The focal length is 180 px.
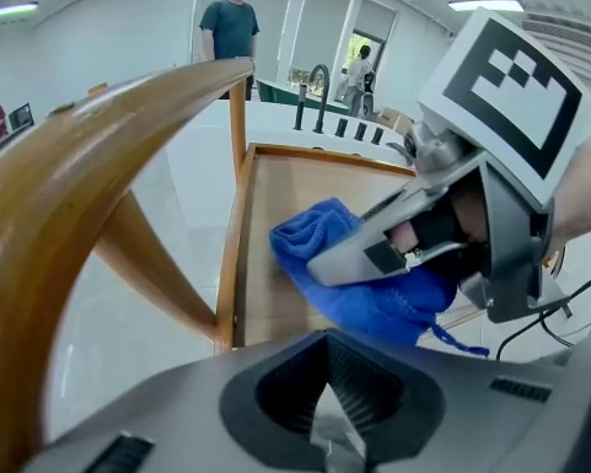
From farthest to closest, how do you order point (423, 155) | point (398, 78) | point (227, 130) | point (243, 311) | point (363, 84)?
point (398, 78)
point (363, 84)
point (227, 130)
point (243, 311)
point (423, 155)

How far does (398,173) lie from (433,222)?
0.967ft

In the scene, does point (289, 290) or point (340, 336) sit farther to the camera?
point (289, 290)

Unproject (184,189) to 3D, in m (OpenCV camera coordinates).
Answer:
(-0.569, -0.237, 0.897)

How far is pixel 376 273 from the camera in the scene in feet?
0.367

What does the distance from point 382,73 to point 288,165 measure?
4172mm

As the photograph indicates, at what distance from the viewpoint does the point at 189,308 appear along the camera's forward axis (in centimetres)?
8.9

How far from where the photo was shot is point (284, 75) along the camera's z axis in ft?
9.162

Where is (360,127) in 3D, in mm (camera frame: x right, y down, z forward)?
(300, -535, 791)

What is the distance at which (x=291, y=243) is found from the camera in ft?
0.479

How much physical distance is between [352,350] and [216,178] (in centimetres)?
97.1

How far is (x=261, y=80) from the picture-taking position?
197.2 centimetres

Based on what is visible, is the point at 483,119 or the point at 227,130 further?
the point at 227,130

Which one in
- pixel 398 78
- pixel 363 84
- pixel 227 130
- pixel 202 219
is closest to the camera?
pixel 227 130

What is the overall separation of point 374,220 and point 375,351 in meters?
0.079

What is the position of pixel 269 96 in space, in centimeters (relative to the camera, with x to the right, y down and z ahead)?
(-36.7, -172.4, 201.7)

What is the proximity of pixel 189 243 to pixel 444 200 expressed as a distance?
1161mm

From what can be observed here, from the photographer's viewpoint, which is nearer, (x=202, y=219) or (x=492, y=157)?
(x=492, y=157)

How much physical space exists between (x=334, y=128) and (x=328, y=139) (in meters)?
0.164

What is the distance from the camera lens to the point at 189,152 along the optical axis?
2.520 feet

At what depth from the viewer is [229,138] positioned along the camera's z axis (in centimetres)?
75.0

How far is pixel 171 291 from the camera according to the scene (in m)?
0.075

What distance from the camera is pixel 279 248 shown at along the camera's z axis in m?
0.148
